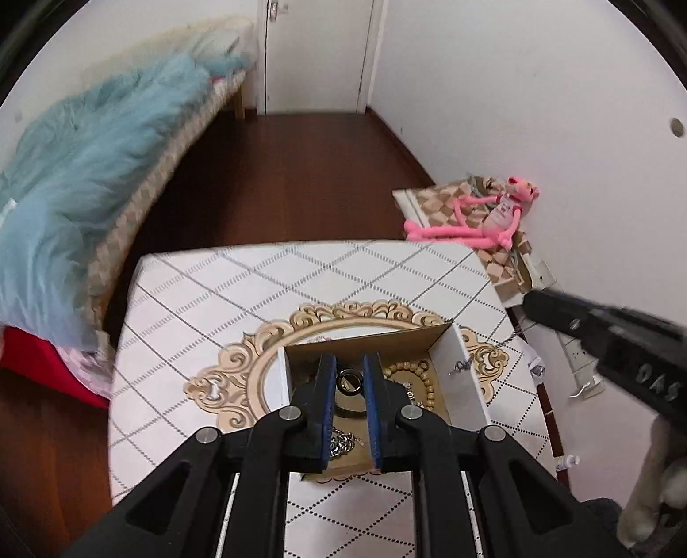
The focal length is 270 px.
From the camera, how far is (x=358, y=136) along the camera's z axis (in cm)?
177.5

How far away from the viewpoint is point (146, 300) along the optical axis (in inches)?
12.65

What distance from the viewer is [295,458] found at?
0.197 feet

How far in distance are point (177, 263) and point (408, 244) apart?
37.3 cm

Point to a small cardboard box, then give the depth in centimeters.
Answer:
(460, 387), 25.3 centimeters

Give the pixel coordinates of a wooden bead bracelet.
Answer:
[423, 378]

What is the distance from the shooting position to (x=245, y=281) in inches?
14.23

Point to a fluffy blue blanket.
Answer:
(71, 166)

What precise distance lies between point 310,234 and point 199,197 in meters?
0.629

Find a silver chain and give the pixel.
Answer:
[343,441]

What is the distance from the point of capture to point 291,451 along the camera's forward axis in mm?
62

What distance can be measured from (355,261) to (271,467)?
35.9 centimetres

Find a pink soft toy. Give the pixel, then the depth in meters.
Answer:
(477, 219), 0.873 meters

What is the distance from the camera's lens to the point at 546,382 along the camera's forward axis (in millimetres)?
653

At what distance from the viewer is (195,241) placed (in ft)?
3.286

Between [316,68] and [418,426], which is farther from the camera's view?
[316,68]

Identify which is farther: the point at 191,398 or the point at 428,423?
the point at 191,398

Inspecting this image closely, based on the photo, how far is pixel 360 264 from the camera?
1.313ft

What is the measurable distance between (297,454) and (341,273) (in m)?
0.331

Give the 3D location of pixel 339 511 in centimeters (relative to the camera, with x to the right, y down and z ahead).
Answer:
(-0.5, 23.4, 20.0)

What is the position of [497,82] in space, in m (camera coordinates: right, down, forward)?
(0.561, -0.737, 0.684)

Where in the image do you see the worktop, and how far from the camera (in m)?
(204,299), 0.336 m
